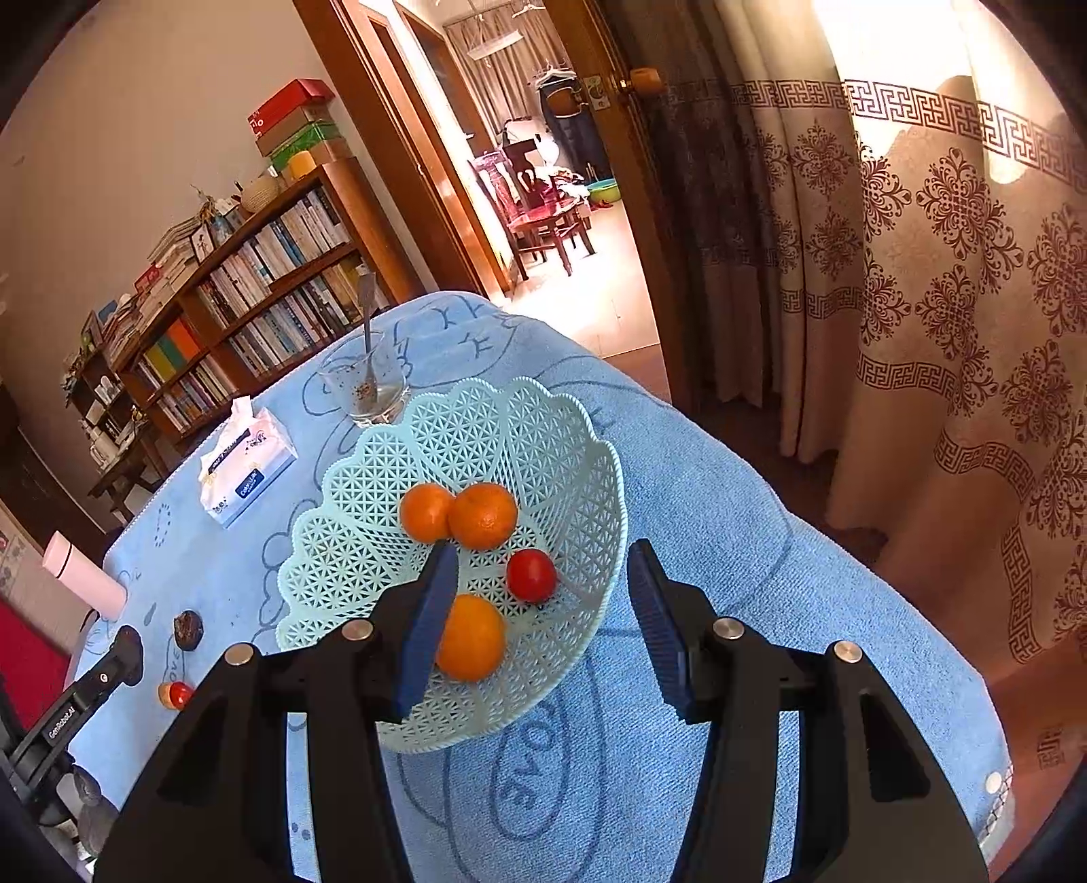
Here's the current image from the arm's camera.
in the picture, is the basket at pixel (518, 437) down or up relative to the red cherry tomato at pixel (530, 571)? Up
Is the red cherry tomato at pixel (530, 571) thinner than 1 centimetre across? No
